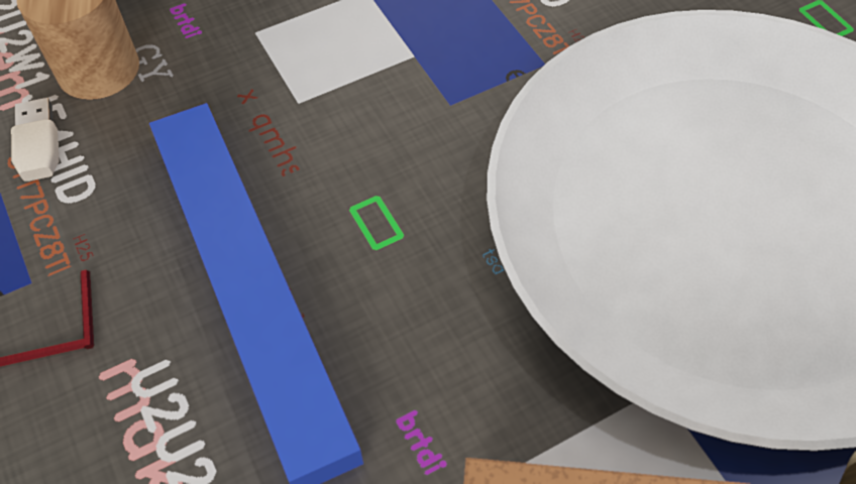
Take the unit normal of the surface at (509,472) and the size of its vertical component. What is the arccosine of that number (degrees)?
about 0°
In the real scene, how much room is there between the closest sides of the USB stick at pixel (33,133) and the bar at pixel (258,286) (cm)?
about 3.5 centimeters
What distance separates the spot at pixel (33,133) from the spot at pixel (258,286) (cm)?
about 10.9 centimeters
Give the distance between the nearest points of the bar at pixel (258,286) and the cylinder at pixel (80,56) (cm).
about 3.2 centimeters
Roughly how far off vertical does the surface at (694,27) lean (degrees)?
about 52°
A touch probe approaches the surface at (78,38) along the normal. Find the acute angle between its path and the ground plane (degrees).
about 0°
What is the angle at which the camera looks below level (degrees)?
about 58°
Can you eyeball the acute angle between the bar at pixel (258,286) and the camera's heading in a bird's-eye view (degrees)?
about 24°
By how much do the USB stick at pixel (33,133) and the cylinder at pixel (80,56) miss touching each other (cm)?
about 0.8 centimeters
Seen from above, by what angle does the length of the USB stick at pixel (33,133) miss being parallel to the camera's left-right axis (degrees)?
about 75°
